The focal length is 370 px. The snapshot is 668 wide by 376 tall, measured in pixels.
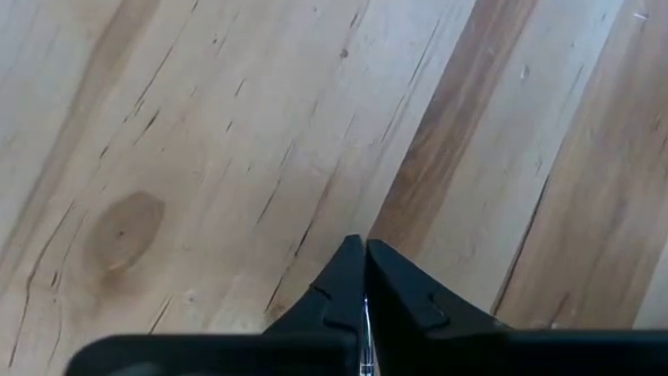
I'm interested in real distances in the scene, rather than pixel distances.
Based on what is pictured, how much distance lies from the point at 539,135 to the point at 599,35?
1.24 inches

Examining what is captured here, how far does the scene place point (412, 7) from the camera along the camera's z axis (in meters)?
0.096

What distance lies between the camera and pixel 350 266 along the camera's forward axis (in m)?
0.083

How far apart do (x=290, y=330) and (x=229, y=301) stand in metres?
0.046

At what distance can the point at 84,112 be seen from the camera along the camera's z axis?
0.093 m

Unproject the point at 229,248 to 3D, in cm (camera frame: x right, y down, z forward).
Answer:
(-2.8, 1.6, 9.7)

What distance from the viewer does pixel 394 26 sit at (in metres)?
0.096

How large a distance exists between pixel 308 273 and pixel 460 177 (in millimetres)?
48

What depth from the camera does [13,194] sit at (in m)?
0.092

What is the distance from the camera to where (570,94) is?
10.0 cm

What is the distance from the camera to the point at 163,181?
9.5 cm

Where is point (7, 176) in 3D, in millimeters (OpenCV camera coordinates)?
(-83, -3, 92)

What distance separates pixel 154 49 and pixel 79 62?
19 millimetres

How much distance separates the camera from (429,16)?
0.316 feet

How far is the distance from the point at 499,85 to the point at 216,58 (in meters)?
0.075

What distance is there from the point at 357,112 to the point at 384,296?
47mm

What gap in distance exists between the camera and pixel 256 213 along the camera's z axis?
0.097 m

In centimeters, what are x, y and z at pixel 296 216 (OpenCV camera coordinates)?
(-1.0, 0.8, 9.7)
